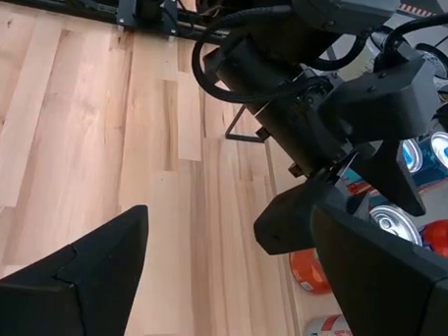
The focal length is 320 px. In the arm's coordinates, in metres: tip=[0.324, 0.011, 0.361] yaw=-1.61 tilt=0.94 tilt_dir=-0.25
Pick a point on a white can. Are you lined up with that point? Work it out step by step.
White can: pixel (331, 321)
Spot straight below the gripper: (132, 320)
Gap right in the image ≈ 0.169 m
Gap up in the image ≈ -0.012 m
Image right, in the arm's axes = (cos(yaw), sin(yaw)) = (cos(-1.61), sin(-1.61)) = (-0.039, -0.999)
Image up, in the arm's axes = (-sin(yaw), cos(yaw)) = (0.999, -0.039)
Move = gap right × image right + gap up × image up = 0.169 × (-0.039, -0.999) + (-0.012) × (0.999, -0.039) = (-0.019, -0.168) m
New position = tip + move = (0.324, 0.011) + (-0.019, -0.168) = (0.305, -0.157) m
Length of the move = √((-0.019)² + (-0.168)²) = 0.169 m
Lined up (within 0.02 m)? 0.169 ≥ 0.02, so no
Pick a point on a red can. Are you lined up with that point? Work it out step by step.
Red can: pixel (306, 266)
Spot straight below the gripper: (132, 320)
Gap right in the image ≈ 0.160 m
Gap up in the image ≈ 0.041 m
Image right, in the arm's axes = (cos(yaw), sin(yaw)) = (cos(-1.61), sin(-1.61)) = (-0.039, -0.999)
Image up, in the arm's axes = (-sin(yaw), cos(yaw)) = (0.999, -0.039)
Move = gap right × image right + gap up × image up = 0.160 × (-0.039, -0.999) + 0.041 × (0.999, -0.039) = (0.035, -0.161) m
New position = tip + move = (0.324, 0.011) + (0.035, -0.161) = (0.359, -0.150) m
Length of the move = √(0.035² + (-0.161)²) = 0.165 m
Lined up (within 0.02 m)? 0.165 ≥ 0.02, so no
